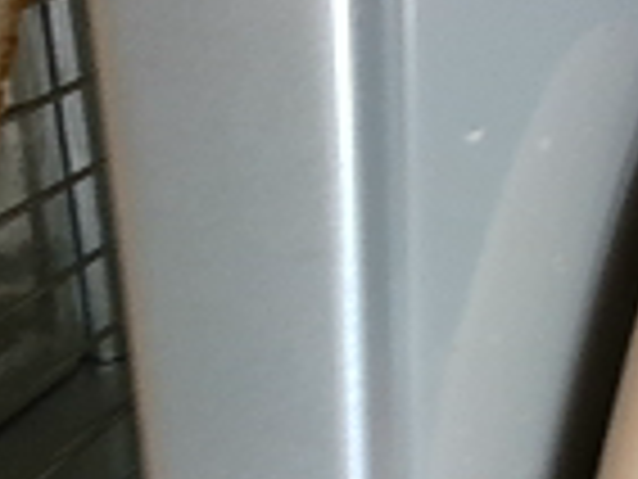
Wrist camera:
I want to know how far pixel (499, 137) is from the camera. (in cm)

Its depth is about 15.9 centimetres.

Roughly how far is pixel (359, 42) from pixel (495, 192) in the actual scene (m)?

0.039 metres

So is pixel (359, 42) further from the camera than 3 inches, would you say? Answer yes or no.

yes

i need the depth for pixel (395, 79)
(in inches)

It's 5.3 inches away.

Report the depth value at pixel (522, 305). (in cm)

Looks like 17.6 centimetres.

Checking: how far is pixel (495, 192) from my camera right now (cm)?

Estimated at 16.1 centimetres.

